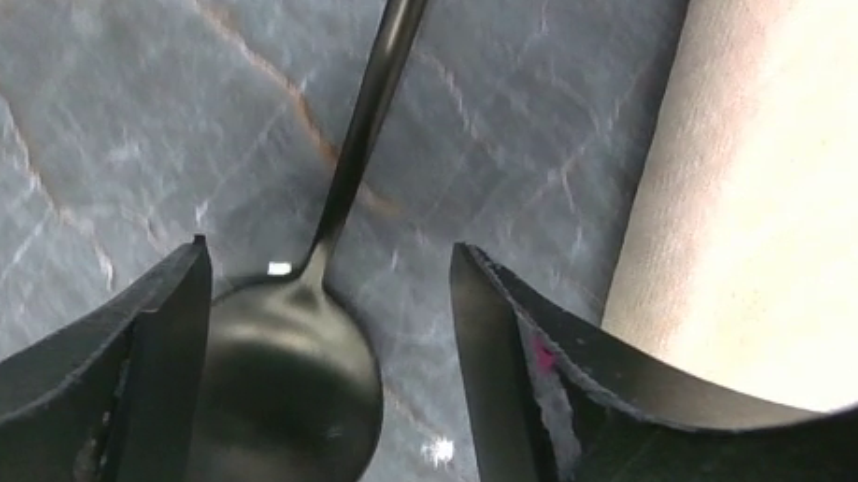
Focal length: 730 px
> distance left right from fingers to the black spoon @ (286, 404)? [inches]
left by 0.4
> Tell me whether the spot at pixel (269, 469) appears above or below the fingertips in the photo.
below
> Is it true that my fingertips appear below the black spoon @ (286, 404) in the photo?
no
